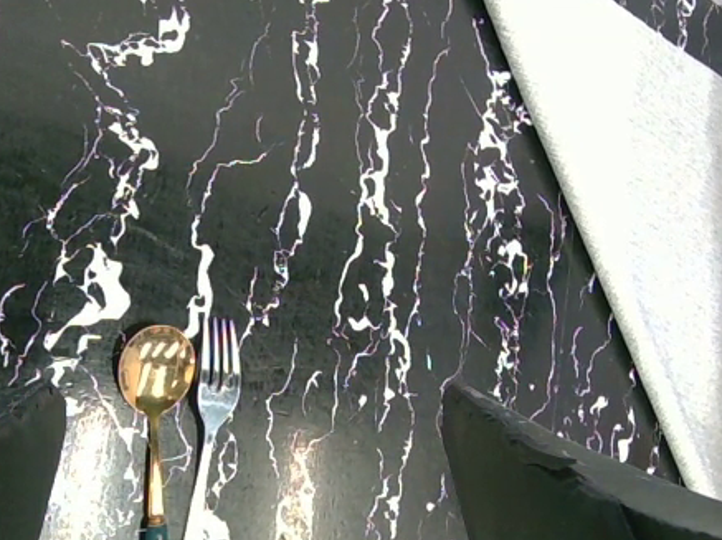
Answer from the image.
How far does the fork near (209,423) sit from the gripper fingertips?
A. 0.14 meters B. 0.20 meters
B. 0.20 meters
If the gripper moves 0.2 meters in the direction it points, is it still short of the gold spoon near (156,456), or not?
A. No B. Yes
A. No
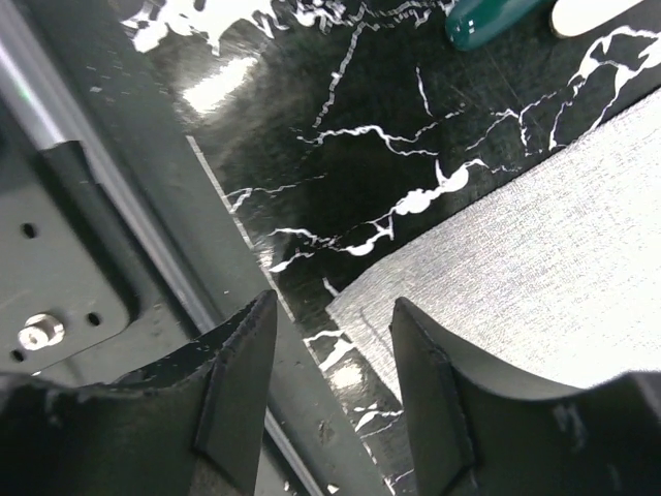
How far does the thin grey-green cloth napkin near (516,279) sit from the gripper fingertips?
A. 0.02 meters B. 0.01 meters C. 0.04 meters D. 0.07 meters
D. 0.07 meters
